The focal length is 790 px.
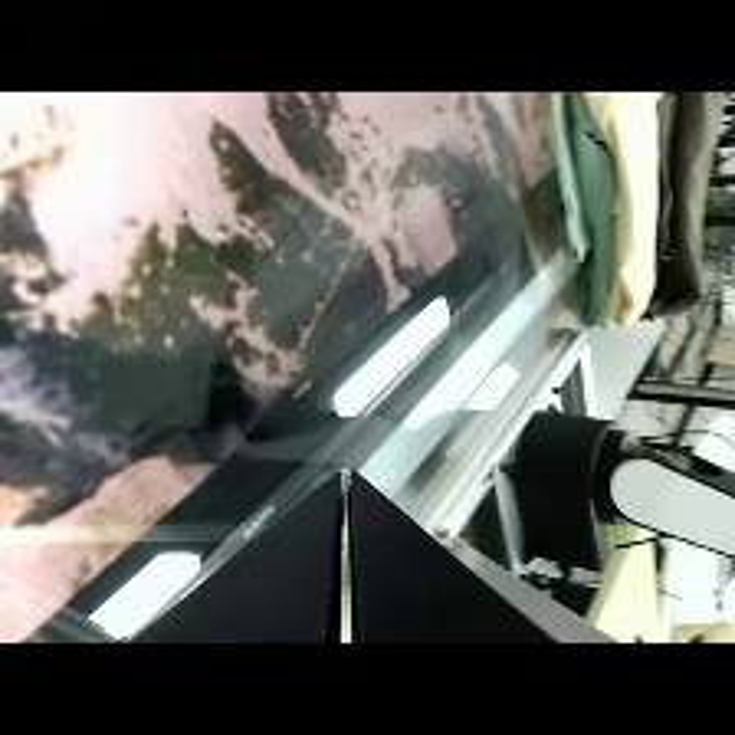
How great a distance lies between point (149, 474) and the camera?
40.3cm

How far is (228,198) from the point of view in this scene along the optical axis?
42.2 cm

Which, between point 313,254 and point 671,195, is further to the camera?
point 671,195

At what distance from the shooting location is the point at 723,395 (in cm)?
291.0

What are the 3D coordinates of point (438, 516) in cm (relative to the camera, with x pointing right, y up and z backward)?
(7.6, -11.0, -63.4)

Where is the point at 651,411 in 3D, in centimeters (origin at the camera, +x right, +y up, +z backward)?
(117.1, -12.0, -299.5)

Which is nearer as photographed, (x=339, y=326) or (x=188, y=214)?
(x=188, y=214)

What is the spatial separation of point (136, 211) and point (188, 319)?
6.3 cm

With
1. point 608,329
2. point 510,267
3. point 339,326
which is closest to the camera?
point 339,326

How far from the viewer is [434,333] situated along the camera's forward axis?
625 mm

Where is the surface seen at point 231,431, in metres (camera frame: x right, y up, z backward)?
(-0.065, -0.029, -0.450)

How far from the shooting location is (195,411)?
0.424 m

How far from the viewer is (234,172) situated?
0.424 m

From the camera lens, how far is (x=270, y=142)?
1.458 feet

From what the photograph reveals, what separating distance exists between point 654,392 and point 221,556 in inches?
112.44

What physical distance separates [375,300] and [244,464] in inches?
6.33

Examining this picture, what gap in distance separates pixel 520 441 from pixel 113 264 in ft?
1.479

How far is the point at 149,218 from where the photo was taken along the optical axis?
0.382 metres

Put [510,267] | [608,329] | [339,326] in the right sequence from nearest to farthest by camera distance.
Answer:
[339,326] → [510,267] → [608,329]

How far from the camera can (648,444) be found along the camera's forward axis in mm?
685

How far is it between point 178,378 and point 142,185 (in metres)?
0.099

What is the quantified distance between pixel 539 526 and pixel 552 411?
0.359ft

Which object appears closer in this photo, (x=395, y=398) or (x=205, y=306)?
(x=205, y=306)
